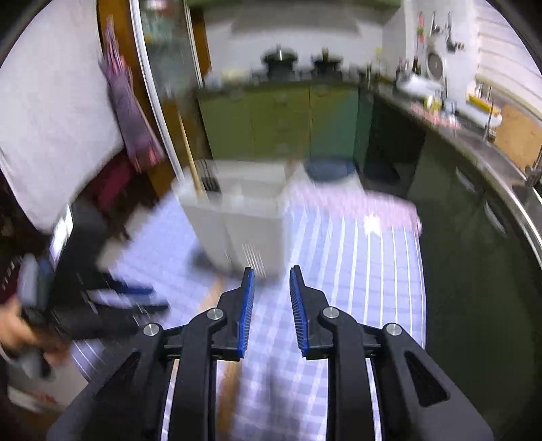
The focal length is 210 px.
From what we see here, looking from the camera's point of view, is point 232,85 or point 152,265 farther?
point 232,85

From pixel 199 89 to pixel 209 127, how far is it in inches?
14.42

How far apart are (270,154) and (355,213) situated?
5.037 feet

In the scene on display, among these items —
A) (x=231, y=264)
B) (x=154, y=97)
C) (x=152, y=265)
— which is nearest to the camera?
(x=231, y=264)

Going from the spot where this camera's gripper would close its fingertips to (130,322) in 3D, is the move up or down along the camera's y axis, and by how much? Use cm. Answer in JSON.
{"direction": "down", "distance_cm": 5.1}

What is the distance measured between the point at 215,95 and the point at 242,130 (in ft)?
1.263

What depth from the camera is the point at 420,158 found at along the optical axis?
2.441 feet

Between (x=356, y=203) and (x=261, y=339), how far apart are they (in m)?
0.335

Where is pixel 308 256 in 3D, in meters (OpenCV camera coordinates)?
(0.068, 0.056, 0.352)

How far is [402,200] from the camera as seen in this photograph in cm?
97.2

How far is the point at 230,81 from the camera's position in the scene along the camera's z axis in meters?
1.473

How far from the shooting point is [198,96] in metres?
1.378

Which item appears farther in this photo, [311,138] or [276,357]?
[311,138]

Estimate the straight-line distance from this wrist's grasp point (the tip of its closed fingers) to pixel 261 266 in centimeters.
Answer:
17.8

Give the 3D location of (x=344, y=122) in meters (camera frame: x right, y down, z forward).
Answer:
(0.630, -0.844, 1.521)

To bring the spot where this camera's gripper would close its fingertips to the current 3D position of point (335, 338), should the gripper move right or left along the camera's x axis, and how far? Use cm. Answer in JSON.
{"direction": "right", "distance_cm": 2.3}

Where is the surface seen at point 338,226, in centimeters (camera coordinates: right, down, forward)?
(13.6, 0.5, 39.1)

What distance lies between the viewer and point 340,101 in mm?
1379

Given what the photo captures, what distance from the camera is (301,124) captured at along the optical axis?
1.569m

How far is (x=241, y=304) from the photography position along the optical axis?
0.294 feet

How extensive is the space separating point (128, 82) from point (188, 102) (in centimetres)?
58.4

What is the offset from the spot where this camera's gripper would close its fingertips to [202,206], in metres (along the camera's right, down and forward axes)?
(-0.080, -0.057, 0.109)

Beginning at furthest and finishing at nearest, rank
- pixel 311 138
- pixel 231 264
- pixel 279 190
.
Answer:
pixel 311 138, pixel 231 264, pixel 279 190

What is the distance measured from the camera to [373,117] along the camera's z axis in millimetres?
1164

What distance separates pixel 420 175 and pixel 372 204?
61.1 cm

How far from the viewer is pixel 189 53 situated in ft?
3.868

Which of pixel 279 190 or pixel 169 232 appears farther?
pixel 169 232
